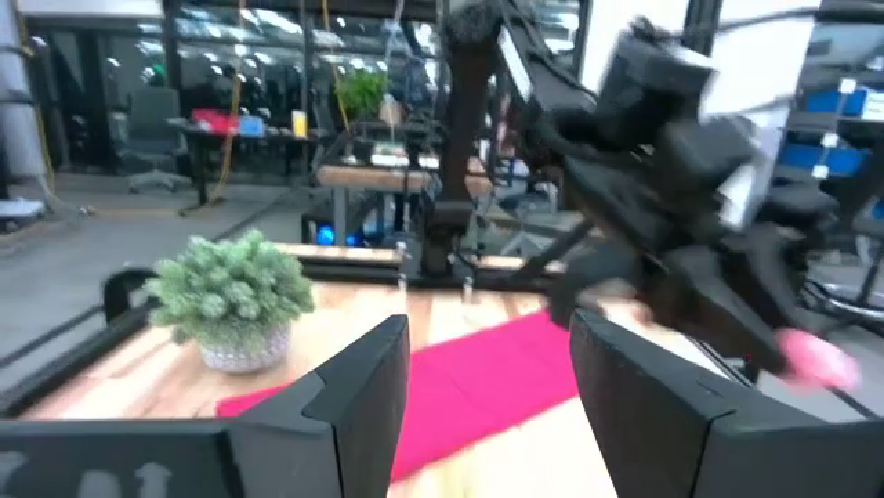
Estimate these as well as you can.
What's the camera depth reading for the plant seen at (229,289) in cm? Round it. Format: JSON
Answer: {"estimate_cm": 42}
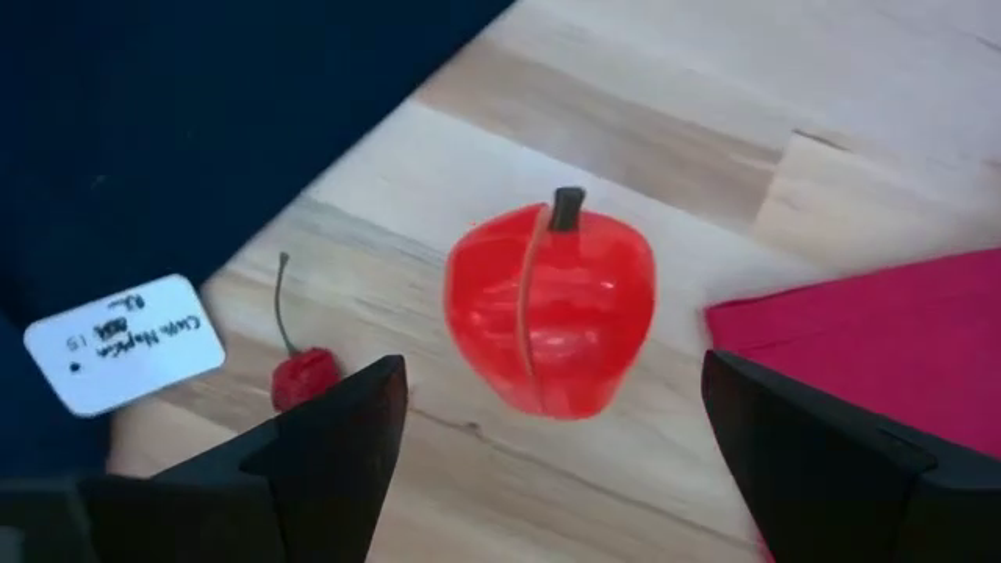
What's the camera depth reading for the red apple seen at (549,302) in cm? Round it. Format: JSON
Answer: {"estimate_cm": 12}
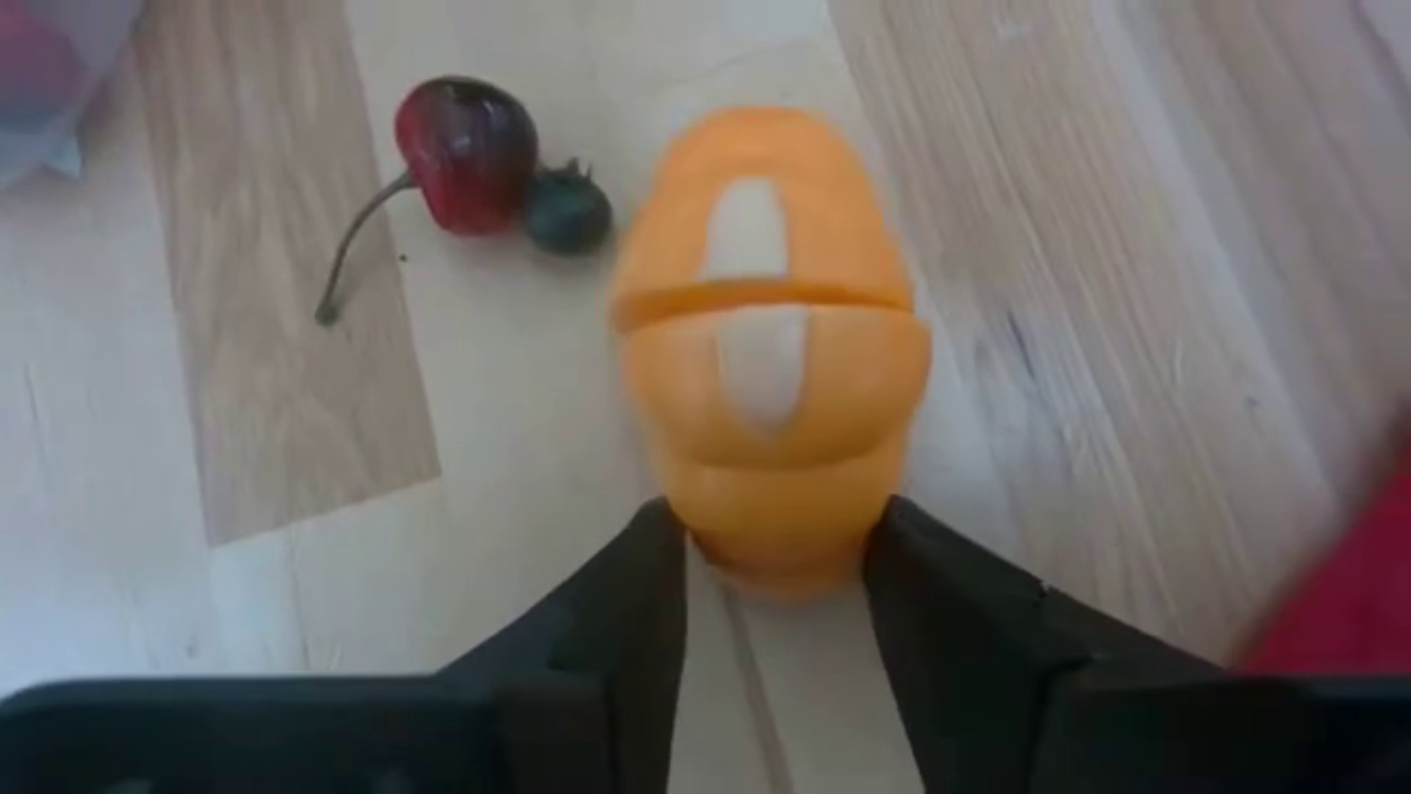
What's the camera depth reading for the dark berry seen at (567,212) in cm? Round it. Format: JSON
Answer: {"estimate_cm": 11}
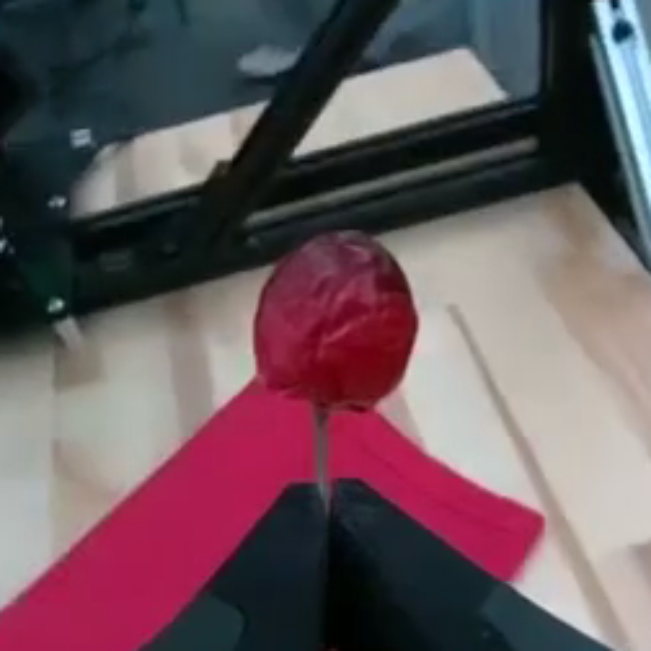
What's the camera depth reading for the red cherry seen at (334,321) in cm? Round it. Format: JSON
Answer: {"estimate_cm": 10}
